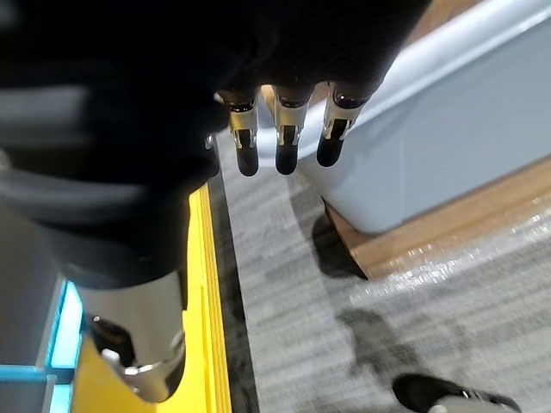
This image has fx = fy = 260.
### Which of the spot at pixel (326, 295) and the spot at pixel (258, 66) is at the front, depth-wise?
The spot at pixel (258, 66)

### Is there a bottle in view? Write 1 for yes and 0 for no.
0

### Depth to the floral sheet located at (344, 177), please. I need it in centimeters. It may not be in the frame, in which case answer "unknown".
unknown

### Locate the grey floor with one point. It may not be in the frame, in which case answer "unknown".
(345, 345)

